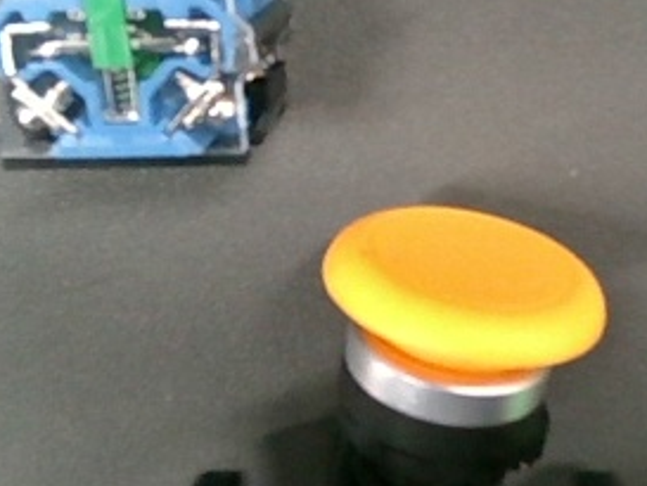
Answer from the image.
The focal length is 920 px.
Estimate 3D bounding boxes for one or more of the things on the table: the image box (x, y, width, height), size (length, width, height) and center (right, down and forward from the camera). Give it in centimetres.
1. yellow mushroom push button: [322, 206, 285, 221]; [3.7, 2.3, 3.6]; [2.0, 0.8, 13.5] cm

